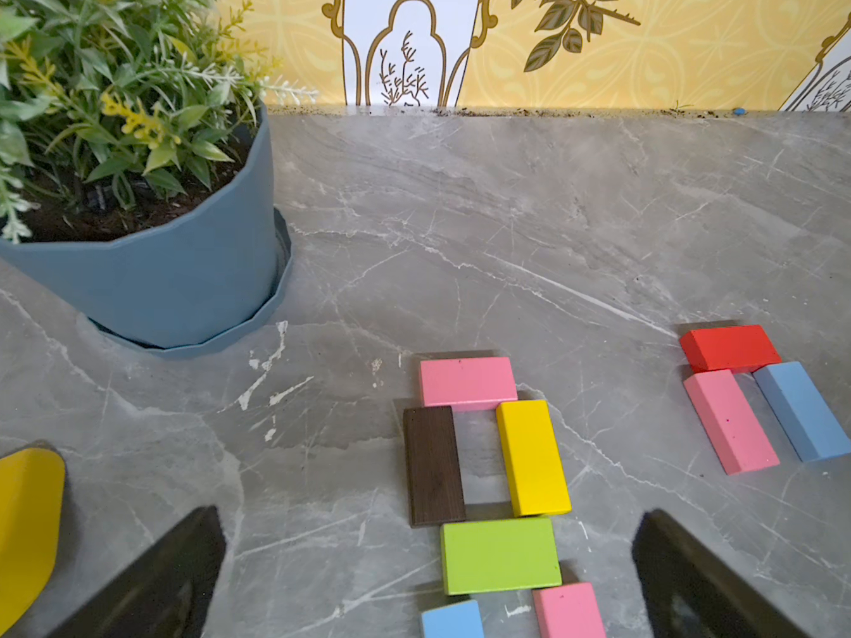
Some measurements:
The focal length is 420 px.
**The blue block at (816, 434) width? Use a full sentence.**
The blue block at (816, 434) has a width of 31 millimetres.

